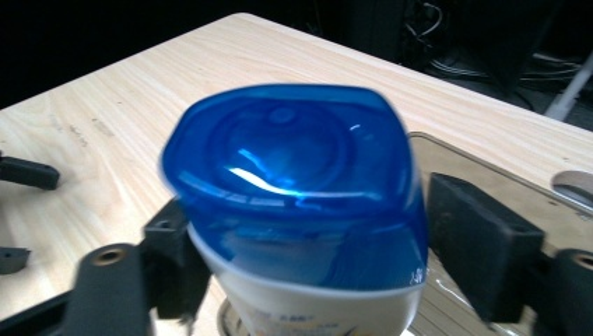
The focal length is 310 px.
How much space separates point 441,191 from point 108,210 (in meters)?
0.27

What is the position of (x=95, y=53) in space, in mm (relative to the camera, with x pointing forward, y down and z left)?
(717, -271, 476)

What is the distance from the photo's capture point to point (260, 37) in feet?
1.50

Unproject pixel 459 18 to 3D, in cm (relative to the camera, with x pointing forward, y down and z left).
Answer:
(146.0, -72.0, -79.1)

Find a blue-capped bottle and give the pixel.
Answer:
(294,182)

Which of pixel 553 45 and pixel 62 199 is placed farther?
pixel 553 45

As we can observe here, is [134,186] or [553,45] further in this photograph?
[553,45]

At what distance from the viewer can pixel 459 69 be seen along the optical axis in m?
1.45

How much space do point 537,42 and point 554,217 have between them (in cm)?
119.5

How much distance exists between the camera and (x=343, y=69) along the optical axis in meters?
0.38

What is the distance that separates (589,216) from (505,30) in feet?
4.43

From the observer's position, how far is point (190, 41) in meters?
0.46

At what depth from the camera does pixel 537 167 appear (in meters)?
0.26

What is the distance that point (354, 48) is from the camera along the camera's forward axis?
1.35 metres

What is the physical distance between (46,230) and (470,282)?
1.010ft

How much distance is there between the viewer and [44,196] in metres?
0.28

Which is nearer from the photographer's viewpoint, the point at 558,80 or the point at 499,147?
the point at 499,147

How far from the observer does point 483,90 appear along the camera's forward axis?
1.38 meters
